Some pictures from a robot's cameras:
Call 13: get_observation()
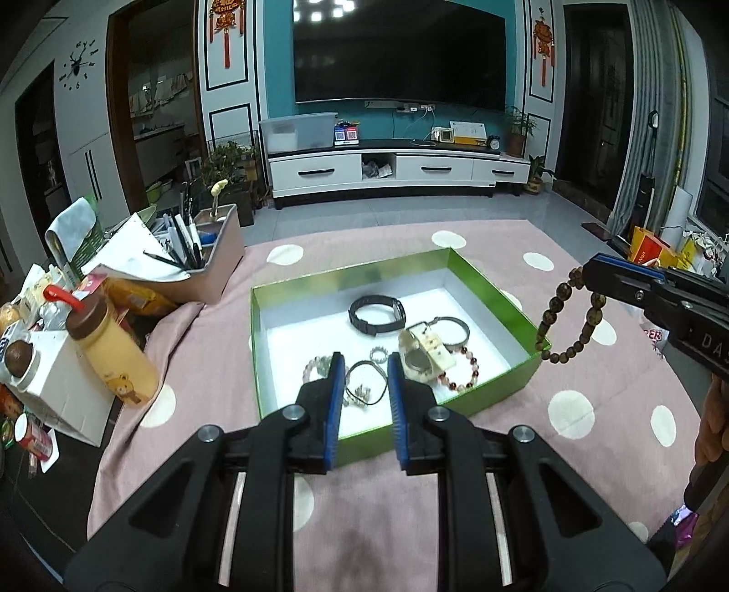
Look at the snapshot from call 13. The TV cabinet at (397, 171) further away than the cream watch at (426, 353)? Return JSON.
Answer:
{"value": true}
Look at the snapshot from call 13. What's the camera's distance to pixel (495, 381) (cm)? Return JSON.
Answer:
{"value_cm": 21.3}
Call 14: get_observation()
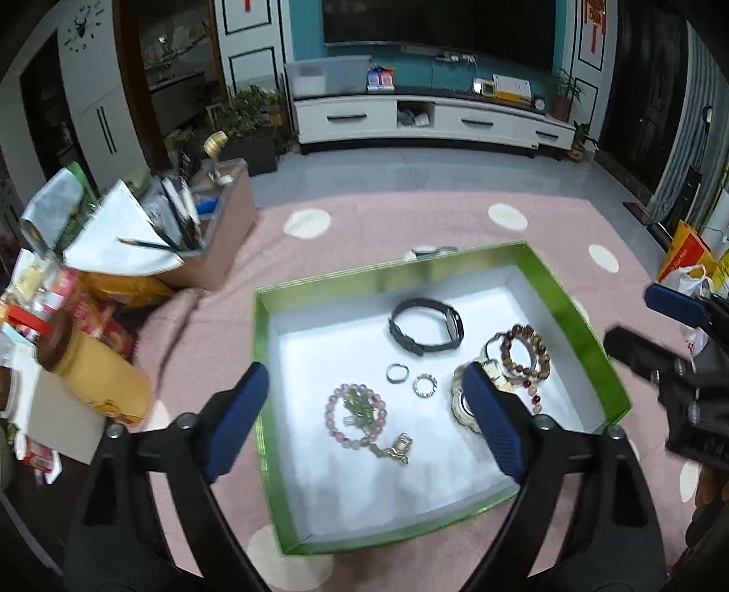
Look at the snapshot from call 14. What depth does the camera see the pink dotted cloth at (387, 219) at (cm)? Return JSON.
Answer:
{"value_cm": 40.4}
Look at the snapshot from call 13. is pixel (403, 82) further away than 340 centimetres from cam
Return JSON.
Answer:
{"value": false}
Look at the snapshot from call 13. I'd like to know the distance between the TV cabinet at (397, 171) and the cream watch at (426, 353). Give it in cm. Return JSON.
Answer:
{"value_cm": 175.4}
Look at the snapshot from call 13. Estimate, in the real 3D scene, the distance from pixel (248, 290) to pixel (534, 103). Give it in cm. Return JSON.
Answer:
{"value_cm": 277.9}
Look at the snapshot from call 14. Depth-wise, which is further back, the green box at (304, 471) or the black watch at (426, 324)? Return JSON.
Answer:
{"value": "black watch"}
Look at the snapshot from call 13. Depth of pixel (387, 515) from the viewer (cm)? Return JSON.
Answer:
{"value_cm": 18.0}
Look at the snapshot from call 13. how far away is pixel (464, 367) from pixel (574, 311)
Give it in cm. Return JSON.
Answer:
{"value_cm": 25.0}
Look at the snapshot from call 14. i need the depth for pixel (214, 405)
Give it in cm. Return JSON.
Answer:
{"value_cm": 7.6}
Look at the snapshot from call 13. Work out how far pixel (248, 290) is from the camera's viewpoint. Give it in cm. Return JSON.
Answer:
{"value_cm": 42.6}
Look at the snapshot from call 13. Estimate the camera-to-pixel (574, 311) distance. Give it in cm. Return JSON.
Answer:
{"value_cm": 37.0}
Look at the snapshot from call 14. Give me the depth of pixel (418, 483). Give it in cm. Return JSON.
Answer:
{"value_cm": 18.3}
